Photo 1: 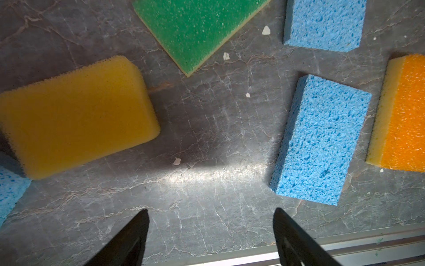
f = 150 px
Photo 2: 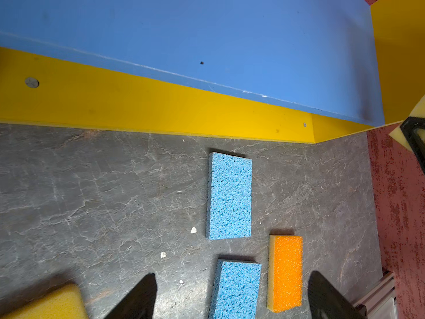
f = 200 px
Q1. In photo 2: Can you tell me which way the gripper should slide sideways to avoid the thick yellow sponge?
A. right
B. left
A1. B

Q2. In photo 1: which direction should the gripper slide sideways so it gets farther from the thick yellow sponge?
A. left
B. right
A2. B

